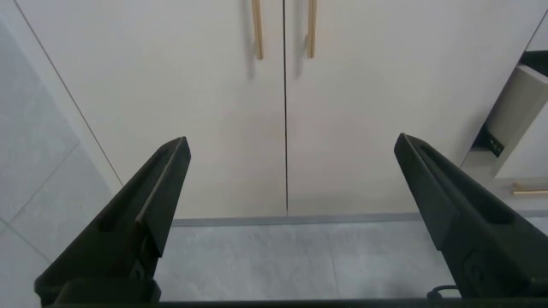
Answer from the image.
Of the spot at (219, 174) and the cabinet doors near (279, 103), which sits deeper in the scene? the spot at (219, 174)
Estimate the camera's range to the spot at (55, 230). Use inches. approx. 18.7 inches
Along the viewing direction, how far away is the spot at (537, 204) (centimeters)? approx. 68.2 centimeters
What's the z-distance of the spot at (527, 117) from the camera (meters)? approx. 0.431 meters
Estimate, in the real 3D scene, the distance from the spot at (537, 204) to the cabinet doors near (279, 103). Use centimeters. approx. 71.2 centimeters
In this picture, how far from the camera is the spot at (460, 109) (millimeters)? approx. 489 millimeters
